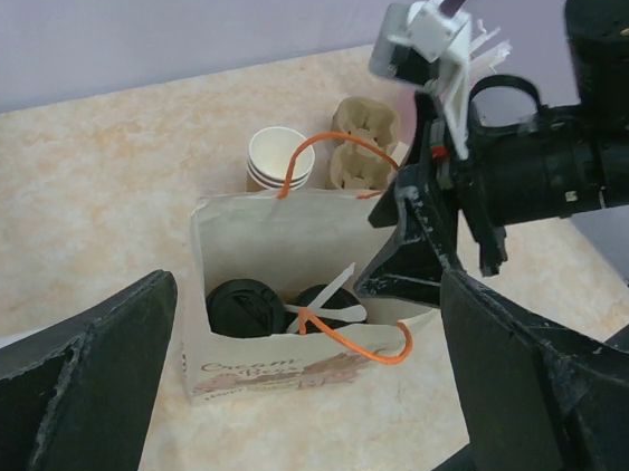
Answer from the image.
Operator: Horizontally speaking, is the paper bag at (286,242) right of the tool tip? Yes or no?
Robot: no
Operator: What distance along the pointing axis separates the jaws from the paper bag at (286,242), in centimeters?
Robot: 21.6 centimeters
